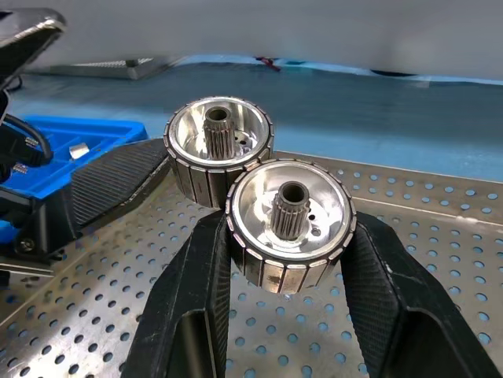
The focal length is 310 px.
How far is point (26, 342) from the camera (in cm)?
21.7
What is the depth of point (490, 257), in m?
0.23
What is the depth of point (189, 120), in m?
0.10
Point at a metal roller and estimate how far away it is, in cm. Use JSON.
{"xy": [290, 224], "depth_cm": 8.1}
